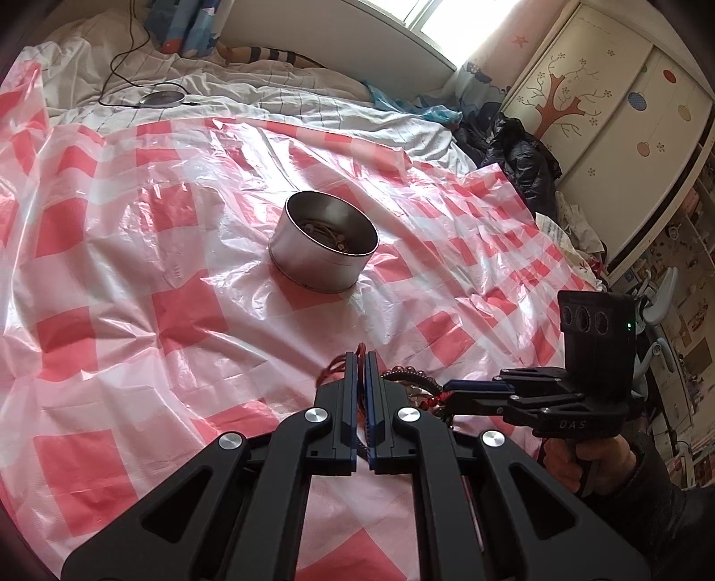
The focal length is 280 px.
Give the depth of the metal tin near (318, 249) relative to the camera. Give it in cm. about 22.0 centimeters
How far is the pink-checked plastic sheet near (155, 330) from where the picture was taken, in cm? about 16.4 centimeters
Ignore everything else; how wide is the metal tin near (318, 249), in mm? about 86 millimeters
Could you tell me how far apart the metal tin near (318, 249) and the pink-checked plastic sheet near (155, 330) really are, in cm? about 14.5 centimeters
